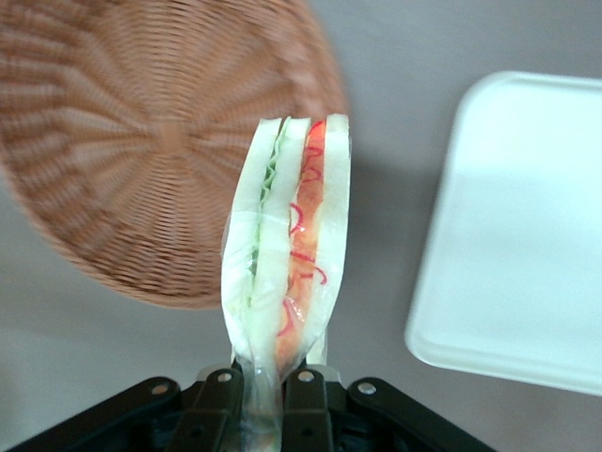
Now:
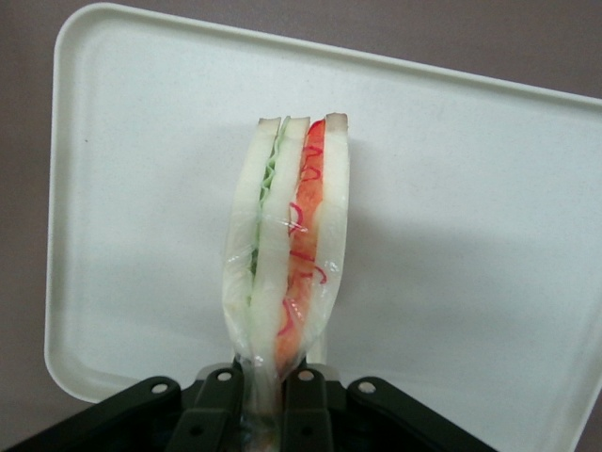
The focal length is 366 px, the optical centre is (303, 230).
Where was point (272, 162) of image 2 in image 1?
moved
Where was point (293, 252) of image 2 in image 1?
moved
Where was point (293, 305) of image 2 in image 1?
moved
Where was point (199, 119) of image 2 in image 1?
[564, 152]
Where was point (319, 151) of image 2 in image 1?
moved
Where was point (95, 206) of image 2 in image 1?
[459, 223]
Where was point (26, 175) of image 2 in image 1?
[404, 202]
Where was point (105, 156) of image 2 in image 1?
[475, 185]
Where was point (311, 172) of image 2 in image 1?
moved
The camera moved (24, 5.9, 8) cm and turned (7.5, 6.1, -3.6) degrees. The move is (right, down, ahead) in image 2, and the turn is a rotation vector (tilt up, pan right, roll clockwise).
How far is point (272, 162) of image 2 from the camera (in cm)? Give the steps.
In image 1: it moved, so can't triangulate
Depth by eye: about 16.1 cm
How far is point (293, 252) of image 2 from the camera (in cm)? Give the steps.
In image 1: it moved, so can't triangulate
Depth by eye: about 13.7 cm
